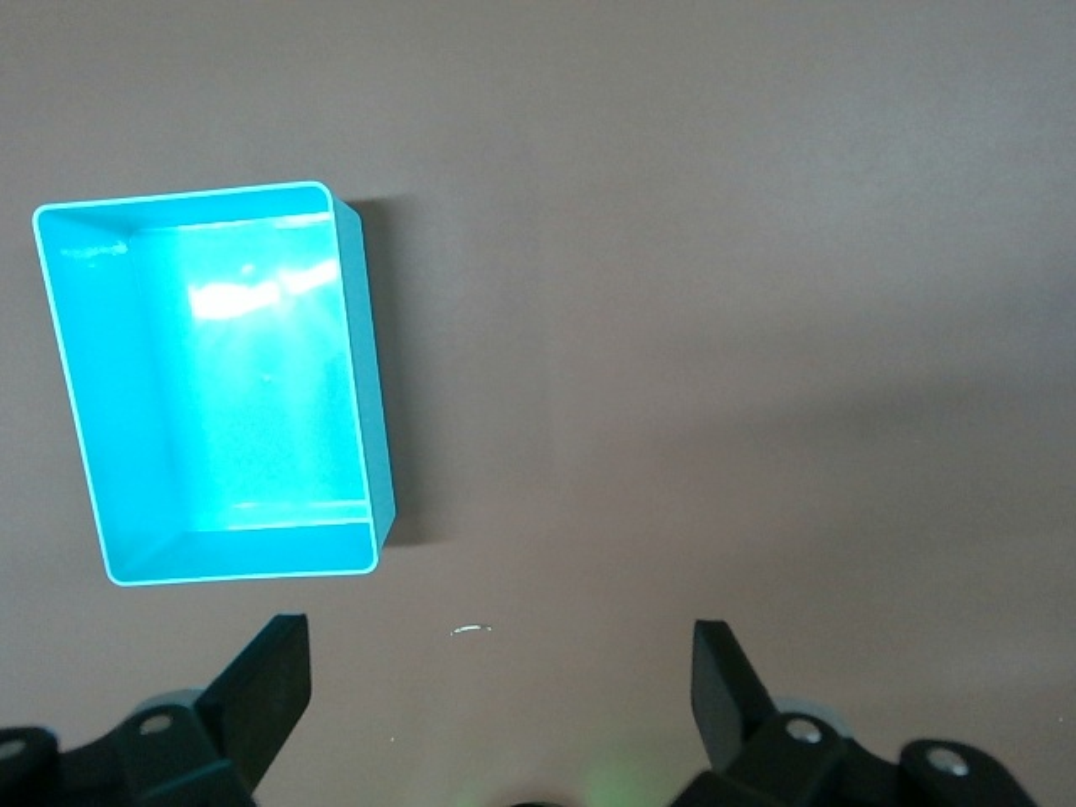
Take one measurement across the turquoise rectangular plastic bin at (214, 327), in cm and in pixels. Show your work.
Actual span ≈ 25.3 cm
Opposite edges: (72, 404), (376, 368)
Span in the image = √((376 - 72)² + (404 - 368)²) = 306 px
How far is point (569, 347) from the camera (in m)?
0.61
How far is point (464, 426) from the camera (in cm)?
63.1
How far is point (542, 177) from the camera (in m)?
0.59
